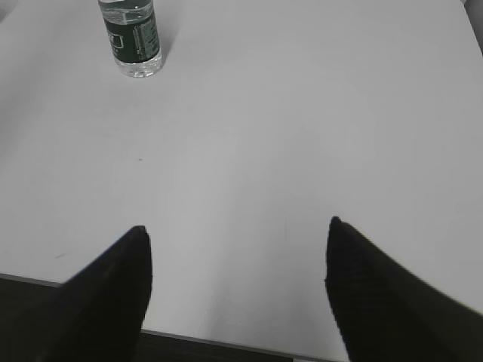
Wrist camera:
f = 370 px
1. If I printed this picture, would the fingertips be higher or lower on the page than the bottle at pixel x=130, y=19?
Lower
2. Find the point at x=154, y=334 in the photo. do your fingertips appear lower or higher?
Higher
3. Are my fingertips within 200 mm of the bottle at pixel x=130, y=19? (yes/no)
No
